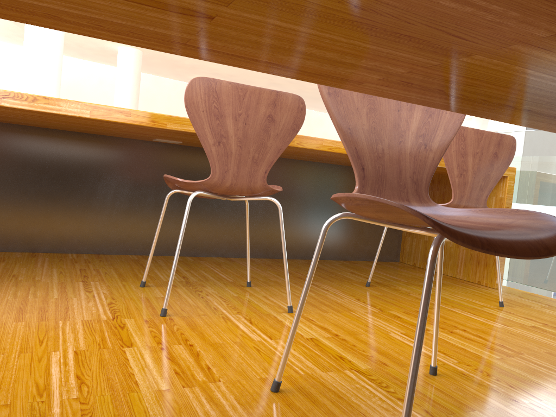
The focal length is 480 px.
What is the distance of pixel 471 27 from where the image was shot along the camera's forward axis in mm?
420

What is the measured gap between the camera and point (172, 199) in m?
2.39

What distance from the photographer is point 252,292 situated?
1.79 m

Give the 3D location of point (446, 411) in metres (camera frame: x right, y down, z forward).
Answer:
(0.33, 0.39, 0.93)

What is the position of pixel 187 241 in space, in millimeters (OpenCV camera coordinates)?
(-461, 169, 2439)

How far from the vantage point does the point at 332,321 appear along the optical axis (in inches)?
58.9

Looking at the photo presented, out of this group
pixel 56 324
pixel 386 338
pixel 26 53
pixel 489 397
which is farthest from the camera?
pixel 26 53

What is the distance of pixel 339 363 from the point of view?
114 cm

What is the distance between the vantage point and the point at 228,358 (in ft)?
3.61

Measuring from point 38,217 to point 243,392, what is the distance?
5.26ft

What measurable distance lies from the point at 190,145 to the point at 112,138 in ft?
1.17

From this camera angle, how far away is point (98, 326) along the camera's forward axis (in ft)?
4.05

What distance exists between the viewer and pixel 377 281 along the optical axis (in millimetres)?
2269

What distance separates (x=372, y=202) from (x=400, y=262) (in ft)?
7.82

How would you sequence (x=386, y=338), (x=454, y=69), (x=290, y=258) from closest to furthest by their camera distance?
(x=454, y=69), (x=386, y=338), (x=290, y=258)

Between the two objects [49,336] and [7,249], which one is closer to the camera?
[49,336]

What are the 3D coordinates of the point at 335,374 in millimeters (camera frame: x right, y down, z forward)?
(127, 368, 1065)

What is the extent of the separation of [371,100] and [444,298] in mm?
1307

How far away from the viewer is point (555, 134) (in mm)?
2293

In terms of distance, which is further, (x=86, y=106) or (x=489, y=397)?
(x=86, y=106)

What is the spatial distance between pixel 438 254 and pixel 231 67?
28.4 feet

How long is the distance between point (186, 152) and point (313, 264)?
5.28 ft

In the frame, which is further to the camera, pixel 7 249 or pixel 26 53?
pixel 26 53
